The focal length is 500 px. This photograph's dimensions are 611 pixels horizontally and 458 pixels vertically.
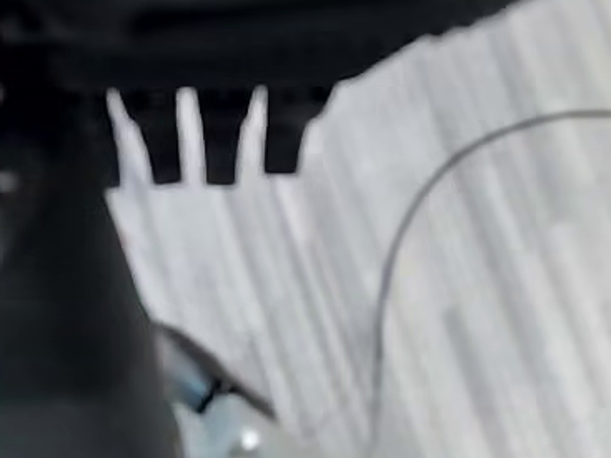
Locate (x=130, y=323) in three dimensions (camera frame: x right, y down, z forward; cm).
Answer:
(-3.7, 2.0, 10.4)

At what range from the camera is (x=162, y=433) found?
127 millimetres

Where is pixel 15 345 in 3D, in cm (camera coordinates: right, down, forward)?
(-4.9, 2.0, 8.0)

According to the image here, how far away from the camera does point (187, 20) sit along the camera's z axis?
0.057m

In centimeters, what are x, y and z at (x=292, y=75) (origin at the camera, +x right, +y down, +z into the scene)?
(-0.2, -2.1, 6.8)

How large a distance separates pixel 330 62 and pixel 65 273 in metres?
0.051

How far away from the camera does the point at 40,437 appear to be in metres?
0.099

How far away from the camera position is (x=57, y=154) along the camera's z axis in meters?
0.066

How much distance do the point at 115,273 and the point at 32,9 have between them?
0.175ft

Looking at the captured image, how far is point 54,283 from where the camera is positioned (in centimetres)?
7.3

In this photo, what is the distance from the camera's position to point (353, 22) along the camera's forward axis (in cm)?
6.1

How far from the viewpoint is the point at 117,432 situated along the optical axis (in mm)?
110

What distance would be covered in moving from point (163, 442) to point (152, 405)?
0.017 m

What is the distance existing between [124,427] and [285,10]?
96 millimetres

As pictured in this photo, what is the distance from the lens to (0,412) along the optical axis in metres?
0.090

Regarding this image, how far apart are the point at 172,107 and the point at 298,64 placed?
4.9 cm

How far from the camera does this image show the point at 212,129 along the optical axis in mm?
129
